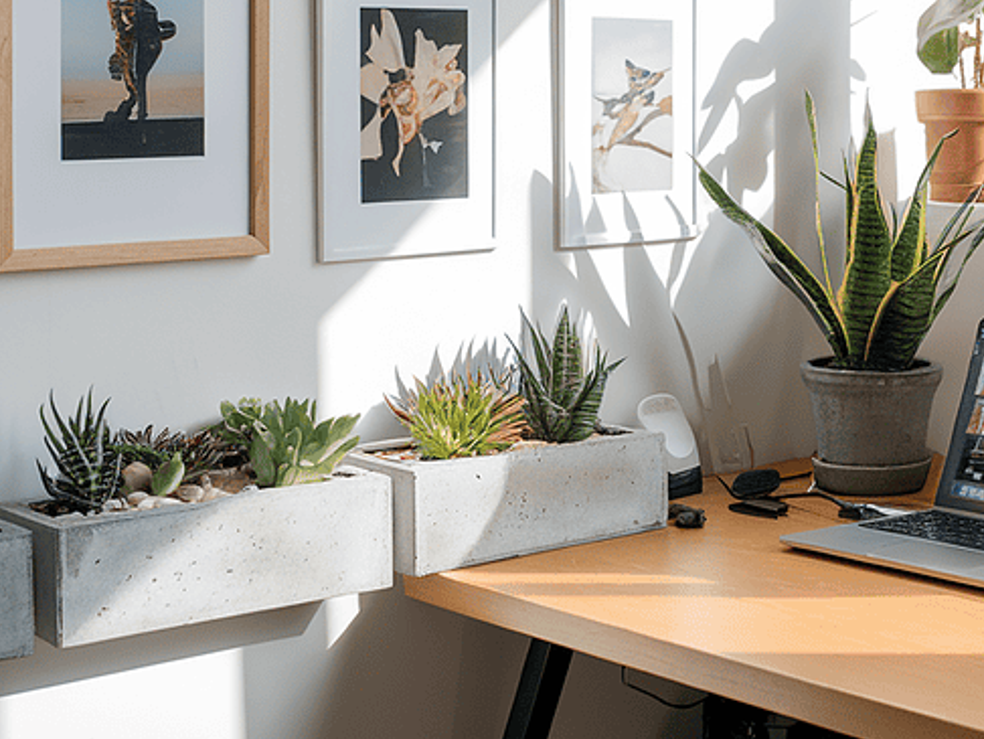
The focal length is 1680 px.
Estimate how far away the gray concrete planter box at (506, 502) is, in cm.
204.9
